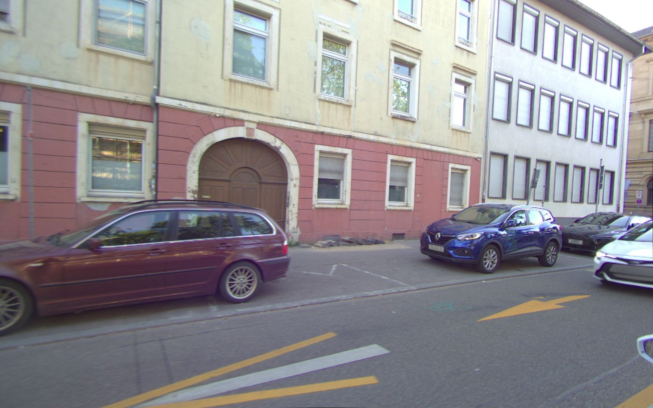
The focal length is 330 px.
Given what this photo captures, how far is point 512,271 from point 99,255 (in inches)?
328

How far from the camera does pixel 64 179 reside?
289 inches

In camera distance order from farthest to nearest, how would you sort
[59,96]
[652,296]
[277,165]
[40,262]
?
1. [277,165]
2. [59,96]
3. [652,296]
4. [40,262]

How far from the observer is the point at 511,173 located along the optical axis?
16117mm

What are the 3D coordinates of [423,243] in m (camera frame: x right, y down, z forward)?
(2.41, 0.90, 8.55)

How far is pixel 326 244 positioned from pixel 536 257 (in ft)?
19.4

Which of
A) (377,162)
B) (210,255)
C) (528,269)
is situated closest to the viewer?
(210,255)

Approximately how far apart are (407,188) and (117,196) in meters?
9.39

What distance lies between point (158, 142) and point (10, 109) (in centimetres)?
271

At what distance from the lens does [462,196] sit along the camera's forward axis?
14.6m

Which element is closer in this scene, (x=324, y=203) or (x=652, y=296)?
(x=652, y=296)

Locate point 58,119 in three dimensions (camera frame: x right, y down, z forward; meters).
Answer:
(-5.81, -1.79, 7.20)

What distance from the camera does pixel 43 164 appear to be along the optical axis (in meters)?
7.13

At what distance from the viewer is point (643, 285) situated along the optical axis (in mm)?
6829

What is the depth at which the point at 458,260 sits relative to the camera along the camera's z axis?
8843 mm

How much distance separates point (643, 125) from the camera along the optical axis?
3017 centimetres

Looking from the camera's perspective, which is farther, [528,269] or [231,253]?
[528,269]

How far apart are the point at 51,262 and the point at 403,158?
35.4ft

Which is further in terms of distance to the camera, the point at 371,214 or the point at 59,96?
the point at 371,214

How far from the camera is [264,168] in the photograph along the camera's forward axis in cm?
982

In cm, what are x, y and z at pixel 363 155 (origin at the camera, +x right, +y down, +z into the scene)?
(119, -168, 1145)

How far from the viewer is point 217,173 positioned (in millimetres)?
9060

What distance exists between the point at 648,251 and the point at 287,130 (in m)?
8.66
